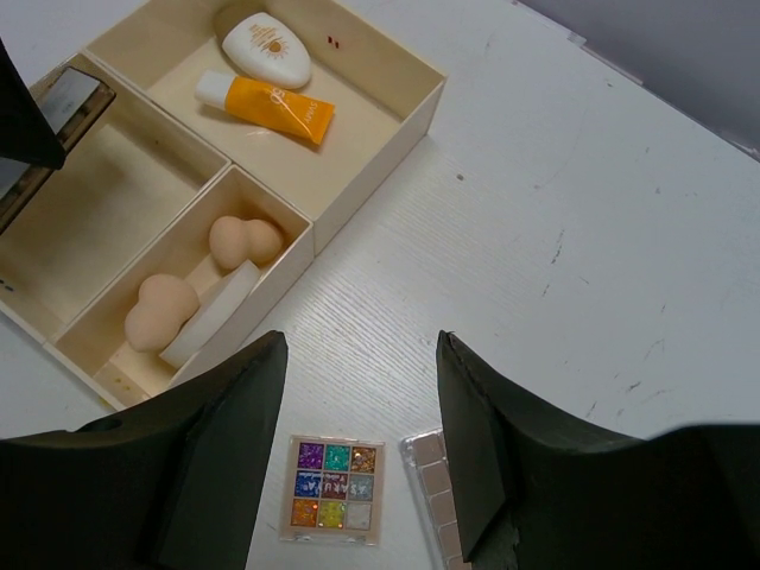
(1) gripper aperture needed for the multicoloured palette at (334, 483)? (Unit: m)
Solution: 0.068 m
(2) Looking at this photo, what's the depth of the multicoloured palette at (334, 483)? (Unit: m)
Solution: 0.333 m
